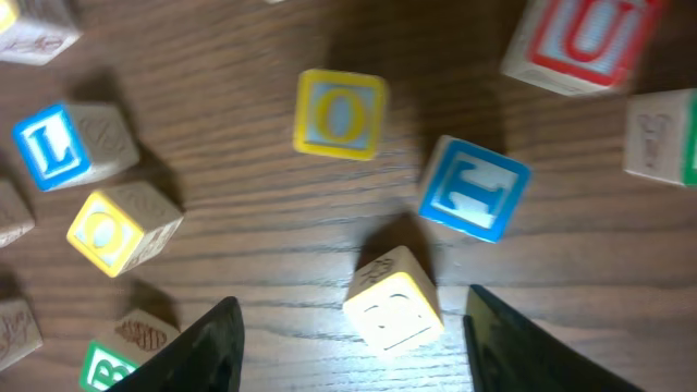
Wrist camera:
Q: With the camera as the reference point, is the blue cube @ x=475, y=180 farther or closer than the light-wood cube @ x=20, y=337?
A: closer
Q: Which way should the gripper move sideways to line up with the blue cube @ x=475, y=180, left or right?
A: right
Q: With the blue cube @ x=475, y=180 as the goal, is the required motion of the light-wood cube @ x=20, y=337 to the left or to the right in the image?
A: right
Q: In the camera frame, which vertical direction should the end effector take to move toward the blue cube @ x=475, y=180: up or down?
A: up
Q: gripper needs to line up with the yellow-faced cube @ x=390, y=304. which way should it move sideways, left or right?
A: right
Q: Compared to the yellow-faced cube @ x=390, y=304, which way vertically is the blue cube @ x=475, y=180 in the image, down or up?
A: up
